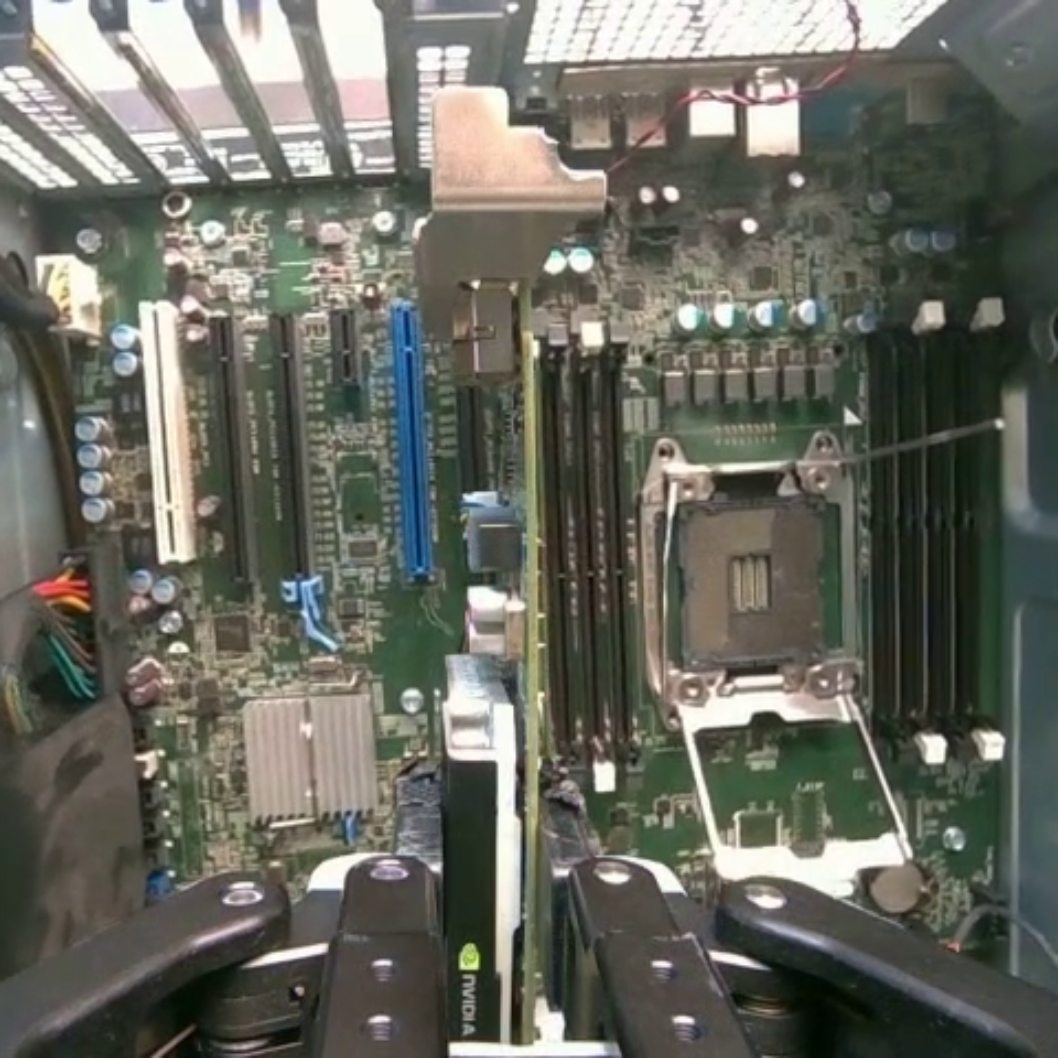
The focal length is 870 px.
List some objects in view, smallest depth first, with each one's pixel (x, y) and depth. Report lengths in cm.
- multicolored wire bundle: [65, 613]; 27.3 cm
- white expansion slot: [166, 400]; 28.7 cm
- black memory slot: [283, 329]; 29.2 cm
- green computer motherboard: [724, 305]; 29.3 cm
- black memory slot: [225, 355]; 29.3 cm
- blue expansion slot: [408, 362]; 29.3 cm
- black memory slot: [552, 391]; 29.7 cm
- black memory slot: [472, 446]; 29.9 cm
- black memory slot: [935, 389]; 29.9 cm
- black memory slot: [966, 389]; 29.9 cm
- black memory slot: [598, 450]; 29.9 cm
- black memory slot: [611, 494]; 30.0 cm
- black memory slot: [882, 430]; 30.0 cm
- black memory slot: [911, 605]; 30.3 cm
- metal CPU socket: [752, 571]; 30.6 cm

